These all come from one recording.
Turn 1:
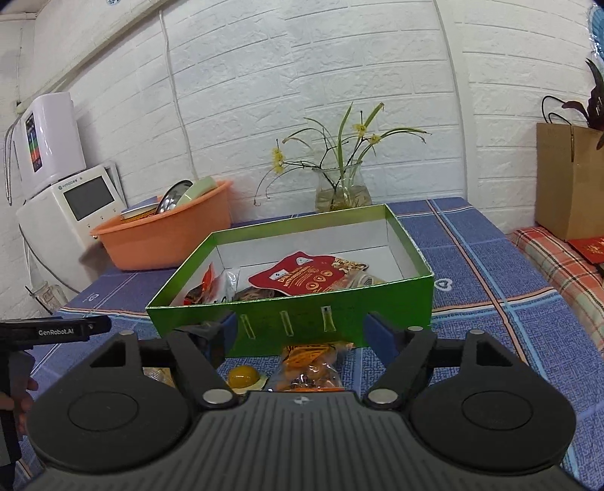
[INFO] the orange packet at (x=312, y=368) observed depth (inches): 7.5
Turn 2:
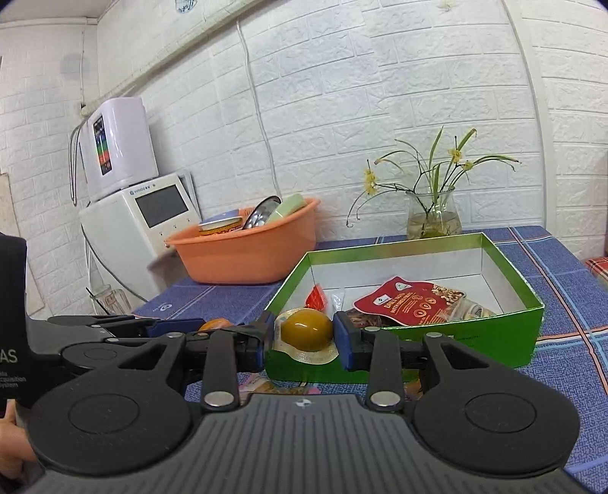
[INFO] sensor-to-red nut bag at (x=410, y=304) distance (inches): 12.4
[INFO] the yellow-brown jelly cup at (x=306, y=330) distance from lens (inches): 4.9
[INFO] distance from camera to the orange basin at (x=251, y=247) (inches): 19.3
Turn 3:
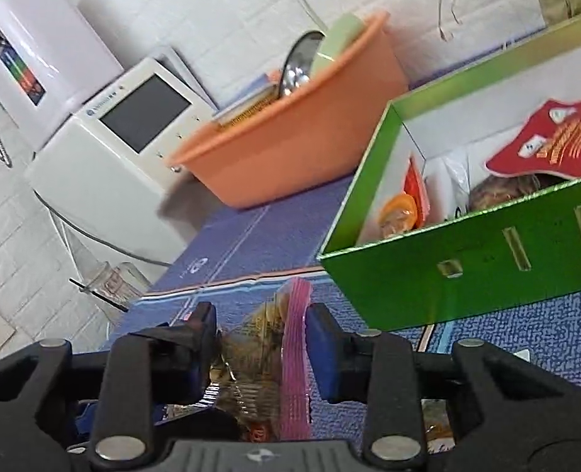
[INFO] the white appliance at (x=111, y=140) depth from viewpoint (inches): 28.7
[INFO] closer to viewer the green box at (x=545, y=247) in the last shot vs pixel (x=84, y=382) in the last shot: pixel (x=84, y=382) in the last shot
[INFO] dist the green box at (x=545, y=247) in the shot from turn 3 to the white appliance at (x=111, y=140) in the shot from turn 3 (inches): 27.3
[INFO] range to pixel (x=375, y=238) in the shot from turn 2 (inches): 25.9
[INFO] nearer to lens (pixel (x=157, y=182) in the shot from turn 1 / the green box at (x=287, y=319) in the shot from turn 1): green box at (x=287, y=319) in the shot from turn 1
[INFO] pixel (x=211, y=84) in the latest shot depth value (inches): 33.5
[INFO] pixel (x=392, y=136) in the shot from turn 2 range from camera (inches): 22.4
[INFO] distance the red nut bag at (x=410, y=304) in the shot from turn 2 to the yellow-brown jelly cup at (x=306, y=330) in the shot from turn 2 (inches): 9.0
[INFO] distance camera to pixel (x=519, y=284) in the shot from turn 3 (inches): 8.8
